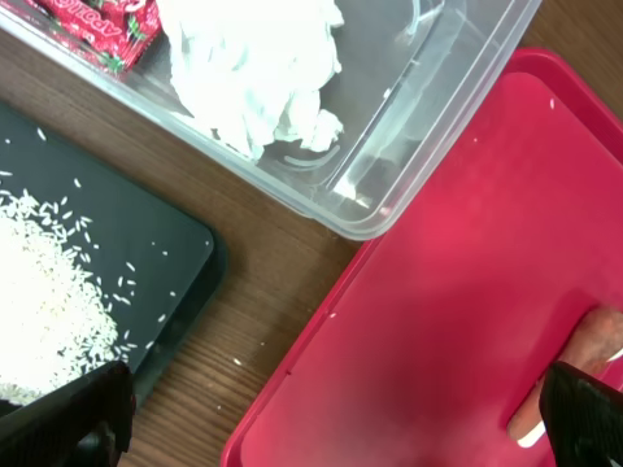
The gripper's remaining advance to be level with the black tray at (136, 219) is 18 cm.
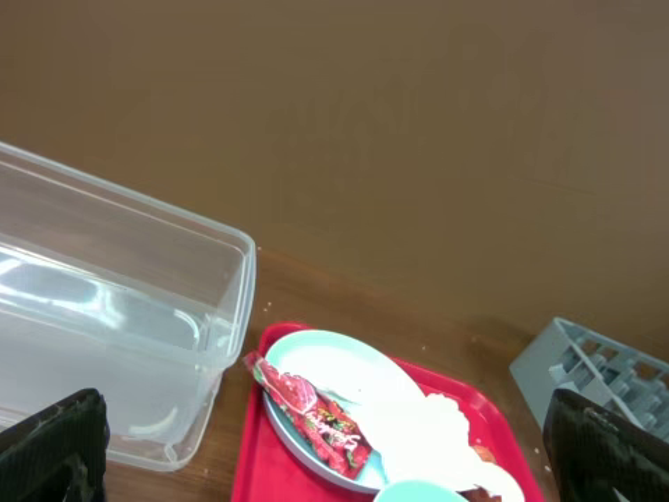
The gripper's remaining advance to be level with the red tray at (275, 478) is 16 cm.
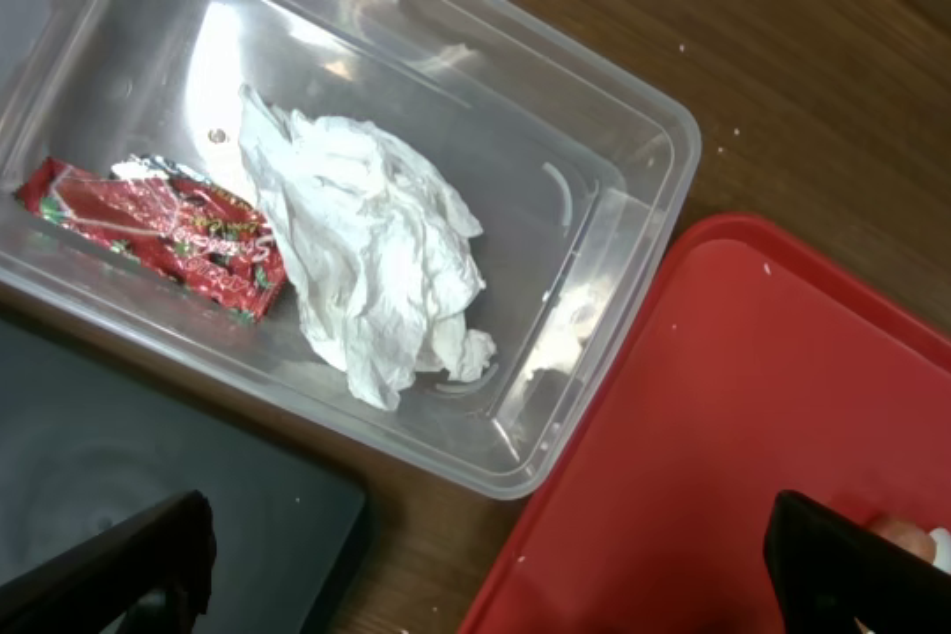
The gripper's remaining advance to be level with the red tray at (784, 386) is 24 cm.
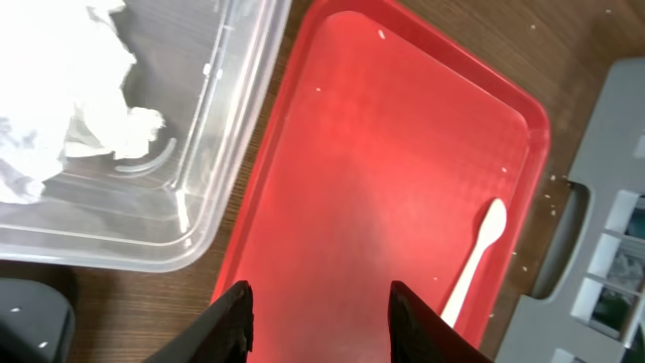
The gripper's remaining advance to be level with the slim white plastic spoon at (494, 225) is 22 cm.
